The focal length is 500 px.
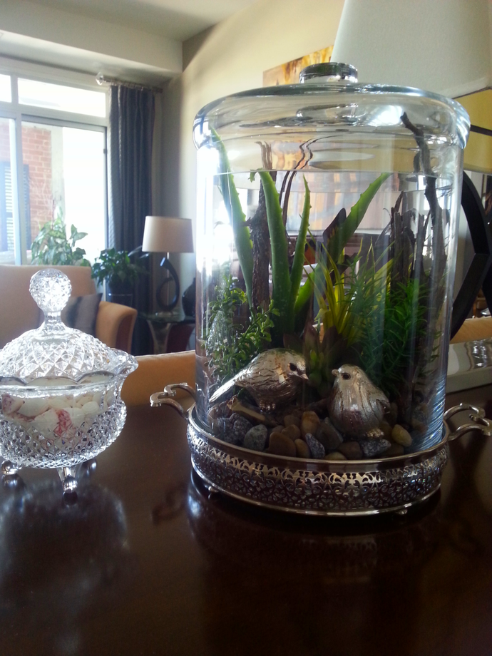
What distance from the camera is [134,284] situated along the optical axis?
4.23 metres

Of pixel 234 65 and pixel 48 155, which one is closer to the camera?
pixel 234 65

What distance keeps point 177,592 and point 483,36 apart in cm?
70

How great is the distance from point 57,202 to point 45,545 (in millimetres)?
4154

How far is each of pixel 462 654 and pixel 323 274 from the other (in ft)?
1.00

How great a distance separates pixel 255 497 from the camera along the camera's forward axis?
45 cm

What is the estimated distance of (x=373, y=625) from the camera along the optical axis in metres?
0.32

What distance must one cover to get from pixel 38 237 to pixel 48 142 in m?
0.79

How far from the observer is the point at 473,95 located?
2.71 feet

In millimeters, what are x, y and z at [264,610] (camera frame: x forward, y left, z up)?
(331, -13, -187)

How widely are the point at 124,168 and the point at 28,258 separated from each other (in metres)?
1.08

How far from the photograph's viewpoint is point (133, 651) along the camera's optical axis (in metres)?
0.30

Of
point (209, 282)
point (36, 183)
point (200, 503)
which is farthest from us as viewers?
point (36, 183)

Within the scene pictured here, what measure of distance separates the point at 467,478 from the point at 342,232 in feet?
1.00

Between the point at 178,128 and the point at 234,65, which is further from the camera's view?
the point at 178,128

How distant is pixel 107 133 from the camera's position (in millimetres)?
4188

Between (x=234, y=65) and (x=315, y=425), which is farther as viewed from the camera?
(x=234, y=65)

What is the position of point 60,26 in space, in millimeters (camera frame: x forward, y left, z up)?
(3375, 1250, 2035)

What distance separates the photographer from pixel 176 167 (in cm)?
417

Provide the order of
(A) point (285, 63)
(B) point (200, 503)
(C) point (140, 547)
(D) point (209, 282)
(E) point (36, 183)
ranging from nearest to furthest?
(C) point (140, 547), (B) point (200, 503), (D) point (209, 282), (A) point (285, 63), (E) point (36, 183)

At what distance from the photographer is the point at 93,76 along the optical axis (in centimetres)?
399

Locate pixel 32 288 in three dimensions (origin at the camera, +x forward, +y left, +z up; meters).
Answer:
(0.54, 0.23, 0.04)

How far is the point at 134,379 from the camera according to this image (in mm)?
873
